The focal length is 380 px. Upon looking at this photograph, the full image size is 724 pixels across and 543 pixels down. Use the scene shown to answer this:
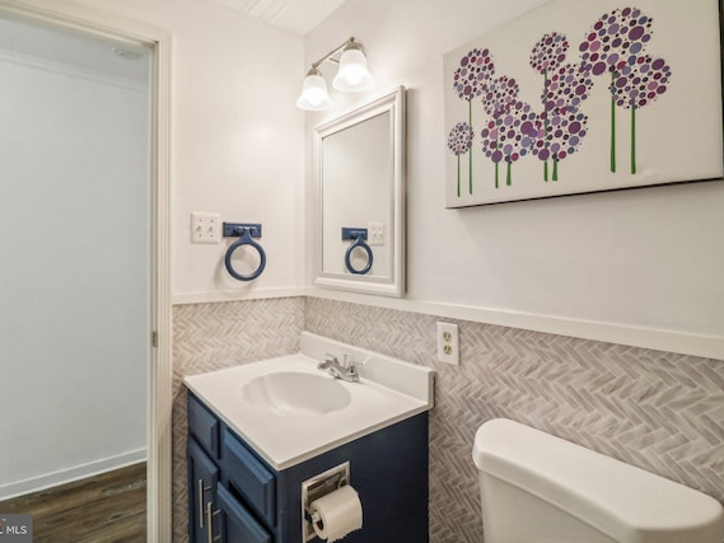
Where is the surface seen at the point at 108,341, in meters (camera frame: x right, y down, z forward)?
(-1.48, 0.41, 2.17)

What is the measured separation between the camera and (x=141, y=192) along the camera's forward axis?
7.36 feet

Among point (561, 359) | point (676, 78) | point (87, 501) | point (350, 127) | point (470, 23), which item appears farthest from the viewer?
point (87, 501)

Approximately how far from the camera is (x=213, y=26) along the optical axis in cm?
149

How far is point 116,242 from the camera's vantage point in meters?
2.17

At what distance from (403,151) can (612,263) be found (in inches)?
27.7

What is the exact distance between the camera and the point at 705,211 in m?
0.71

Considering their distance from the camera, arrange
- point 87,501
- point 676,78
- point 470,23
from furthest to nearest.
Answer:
point 87,501, point 470,23, point 676,78

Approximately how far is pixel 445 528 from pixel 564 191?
1.02 meters

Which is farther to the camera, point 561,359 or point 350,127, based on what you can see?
point 350,127

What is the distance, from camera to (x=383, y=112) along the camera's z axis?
4.36 feet

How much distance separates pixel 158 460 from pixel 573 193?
5.25ft

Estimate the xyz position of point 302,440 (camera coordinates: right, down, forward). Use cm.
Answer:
(-15, 42, 93)

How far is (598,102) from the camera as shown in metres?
0.81

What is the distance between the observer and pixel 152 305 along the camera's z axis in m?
1.37

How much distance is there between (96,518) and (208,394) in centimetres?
121

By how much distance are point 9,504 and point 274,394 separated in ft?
5.45

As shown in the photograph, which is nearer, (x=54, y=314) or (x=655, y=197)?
(x=655, y=197)

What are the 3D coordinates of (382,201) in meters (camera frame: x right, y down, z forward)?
(0.07, -0.25, 1.35)

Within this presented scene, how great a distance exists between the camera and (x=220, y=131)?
151 cm

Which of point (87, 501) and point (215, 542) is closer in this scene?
point (215, 542)

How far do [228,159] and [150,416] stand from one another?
40.8 inches

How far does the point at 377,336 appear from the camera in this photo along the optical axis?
4.54 ft
